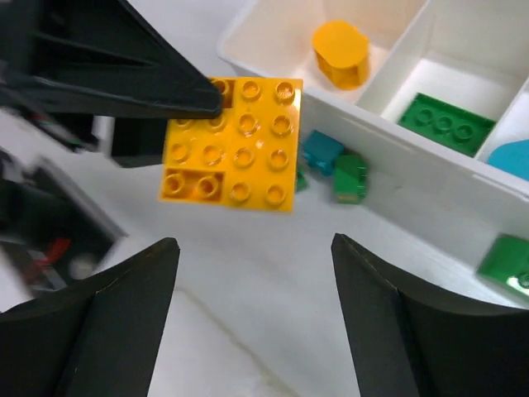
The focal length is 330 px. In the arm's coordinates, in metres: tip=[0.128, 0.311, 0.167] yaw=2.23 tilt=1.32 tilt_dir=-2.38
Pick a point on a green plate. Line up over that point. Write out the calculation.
Green plate: at (446, 122)
Where the gripper would land: (326, 288)
Gap right in the image ≈ 0.113 m
Gap up in the image ≈ 0.120 m
Image right, in the arm's axes = (cos(yaw), sin(yaw)) = (cos(2.23), sin(2.23)) = (-0.612, 0.790)
Image up, in the arm's axes = (-sin(yaw), cos(yaw)) = (-0.790, -0.612)
Move = gap right × image right + gap up × image up = 0.113 × (-0.612, 0.790) + 0.120 × (-0.790, -0.612) = (-0.164, 0.016) m
Goal = tip + move = (0.128, 0.311) + (-0.164, 0.016) = (-0.036, 0.327) m
Length of the move = √((-0.164)² + 0.016²) = 0.165 m
Already lined up (within 0.02 m)? 0.165 ≥ 0.02, so no
